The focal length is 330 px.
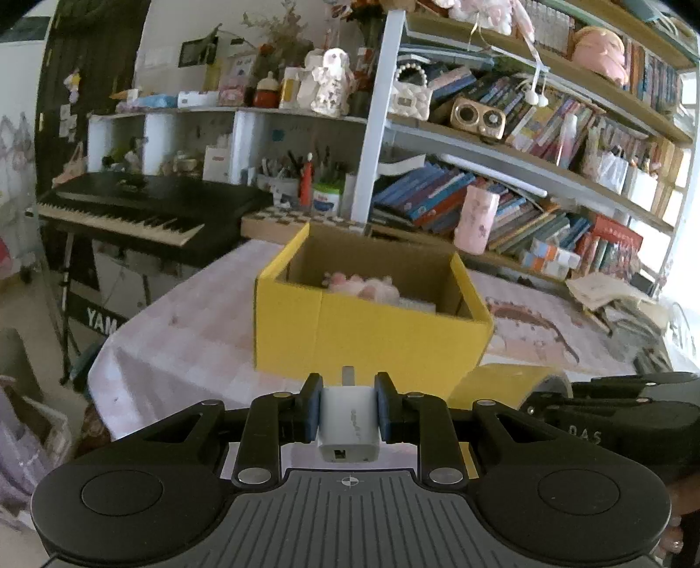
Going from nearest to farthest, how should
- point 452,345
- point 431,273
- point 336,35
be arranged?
point 452,345
point 431,273
point 336,35

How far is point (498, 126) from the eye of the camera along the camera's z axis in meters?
0.650

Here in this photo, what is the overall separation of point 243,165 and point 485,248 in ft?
2.505

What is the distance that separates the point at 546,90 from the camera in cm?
61.1

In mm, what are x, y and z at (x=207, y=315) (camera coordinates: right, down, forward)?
(-201, 20, 423)

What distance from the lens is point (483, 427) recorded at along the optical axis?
0.078 m

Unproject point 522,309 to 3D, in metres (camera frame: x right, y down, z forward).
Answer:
(0.365, 0.018, 0.637)

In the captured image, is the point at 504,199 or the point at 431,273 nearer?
the point at 431,273

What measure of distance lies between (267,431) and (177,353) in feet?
1.081

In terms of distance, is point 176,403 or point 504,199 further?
point 504,199

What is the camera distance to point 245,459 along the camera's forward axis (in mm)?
64

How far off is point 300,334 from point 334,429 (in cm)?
21.6

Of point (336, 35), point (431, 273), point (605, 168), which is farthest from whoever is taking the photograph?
point (336, 35)

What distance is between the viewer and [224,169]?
2.947 ft

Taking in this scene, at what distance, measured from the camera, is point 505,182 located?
0.750 m

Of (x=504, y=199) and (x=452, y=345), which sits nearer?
(x=452, y=345)

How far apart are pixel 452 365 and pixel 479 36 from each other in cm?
75.3

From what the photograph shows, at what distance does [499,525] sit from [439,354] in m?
0.279

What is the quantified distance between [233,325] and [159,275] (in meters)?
0.880

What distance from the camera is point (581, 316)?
0.670 meters

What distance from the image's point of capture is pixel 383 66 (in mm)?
614

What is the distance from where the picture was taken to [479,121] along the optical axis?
65.0 centimetres

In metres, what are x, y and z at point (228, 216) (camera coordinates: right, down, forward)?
(-0.285, -0.195, 0.701)
